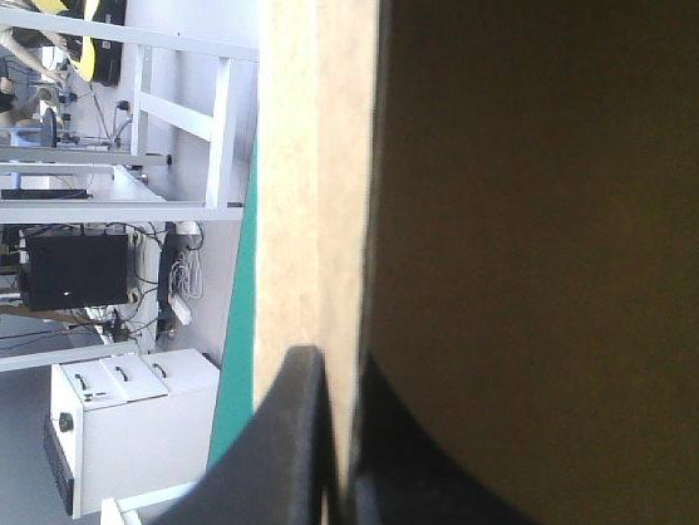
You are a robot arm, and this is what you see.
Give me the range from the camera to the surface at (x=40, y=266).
It's roughly 2.63 m from the lens.
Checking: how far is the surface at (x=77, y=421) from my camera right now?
2.01 m or so.
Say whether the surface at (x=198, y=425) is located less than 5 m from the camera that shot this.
yes
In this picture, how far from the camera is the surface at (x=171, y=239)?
Estimated at 2.86 m.
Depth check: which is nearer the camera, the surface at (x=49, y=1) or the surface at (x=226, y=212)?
The surface at (x=226, y=212) is in front.
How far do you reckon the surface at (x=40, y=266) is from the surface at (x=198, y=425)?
Around 1.03 m.
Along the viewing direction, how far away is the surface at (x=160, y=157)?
It's 3.05 m away.
